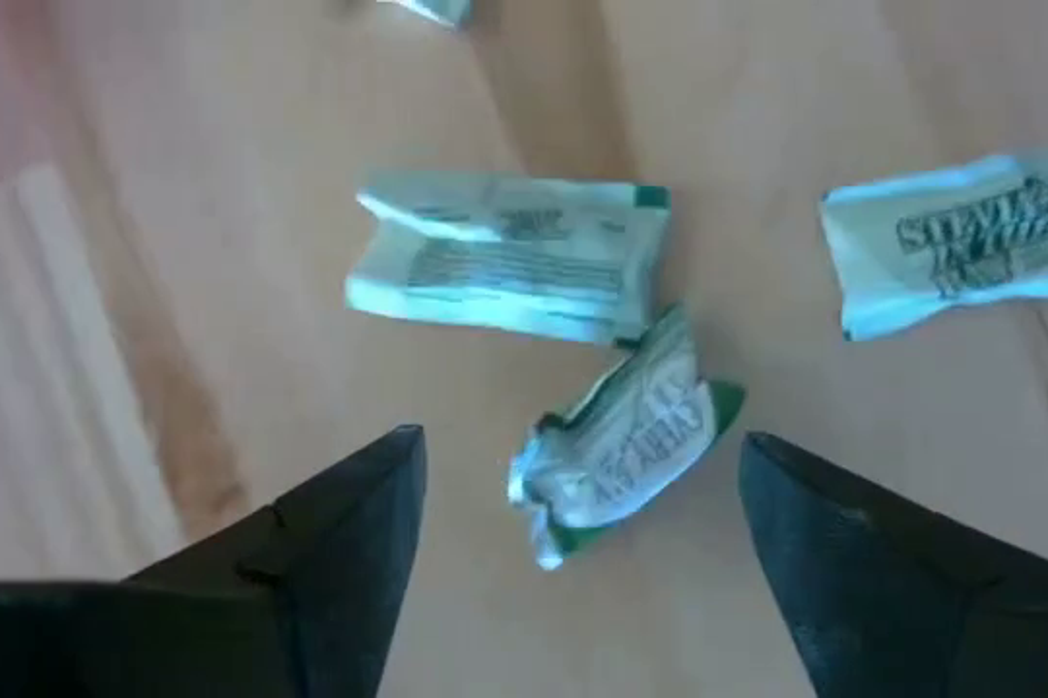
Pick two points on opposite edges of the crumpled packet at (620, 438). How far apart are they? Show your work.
Physical span ≈ 4.3 cm
Edge pixels: (528, 517), (697, 374)
Apparent span = √((697 − 528)² + (517 − 374)²) = 221 px
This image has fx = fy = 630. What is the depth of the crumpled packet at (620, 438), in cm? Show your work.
Depth = focal length × physical span ÷ apparent span = 630 × 4.3 ÷ 221 = 12.3 cm
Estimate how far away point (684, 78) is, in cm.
13.1
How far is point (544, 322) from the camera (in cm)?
12.8
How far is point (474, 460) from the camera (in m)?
0.130
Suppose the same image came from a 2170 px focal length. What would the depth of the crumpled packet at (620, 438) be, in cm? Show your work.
Depth = focal length × physical span ÷ apparent span = 2170 × 4.3 ÷ 221 = 42.2 cm
